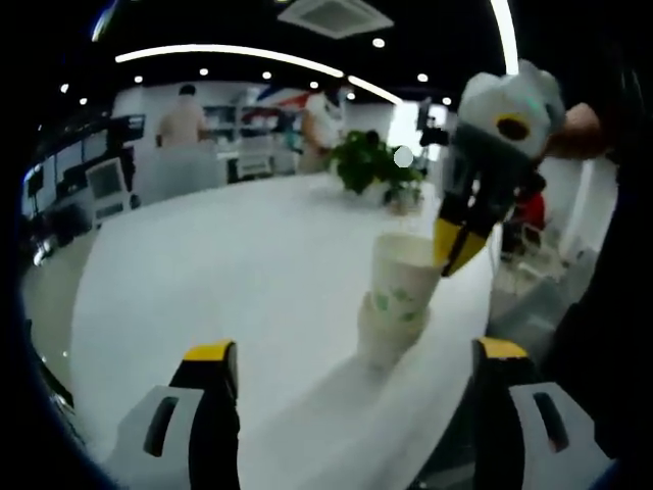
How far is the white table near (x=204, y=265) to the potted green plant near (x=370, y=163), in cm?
The 3D distance between the white table near (x=204, y=265) and the potted green plant near (x=370, y=163) comes to 63.0 centimetres.
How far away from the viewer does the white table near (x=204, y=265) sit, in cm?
The estimated depth of the white table near (x=204, y=265) from the camera is 39.0 centimetres.
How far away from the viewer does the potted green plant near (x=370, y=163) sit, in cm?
Looking through the camera, the potted green plant near (x=370, y=163) is about 74.3 centimetres away.
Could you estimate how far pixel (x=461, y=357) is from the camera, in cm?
Pixel (x=461, y=357) has a depth from the camera of 27.8 centimetres.
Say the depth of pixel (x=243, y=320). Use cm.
The camera sees pixel (x=243, y=320) at a depth of 29.6 centimetres.
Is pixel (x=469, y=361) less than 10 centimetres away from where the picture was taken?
No
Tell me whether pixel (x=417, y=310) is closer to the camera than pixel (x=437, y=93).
Yes
